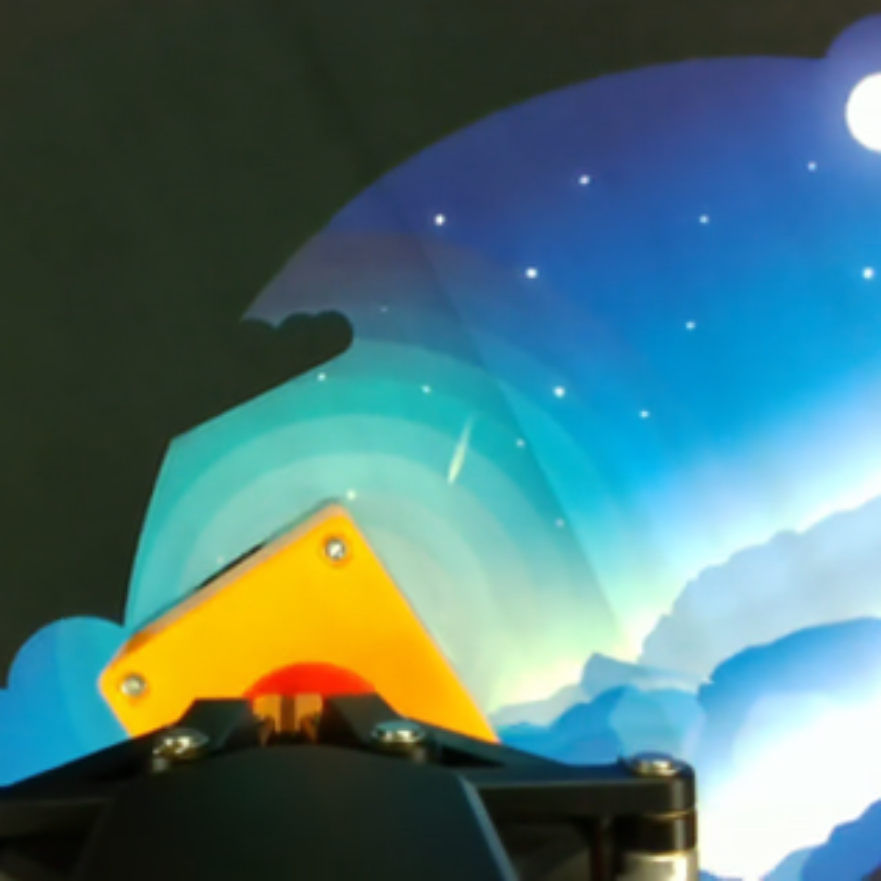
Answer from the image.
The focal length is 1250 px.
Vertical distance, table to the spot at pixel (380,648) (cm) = 6.0
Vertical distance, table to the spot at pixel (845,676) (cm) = 0.0
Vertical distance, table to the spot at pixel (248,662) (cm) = 5.9
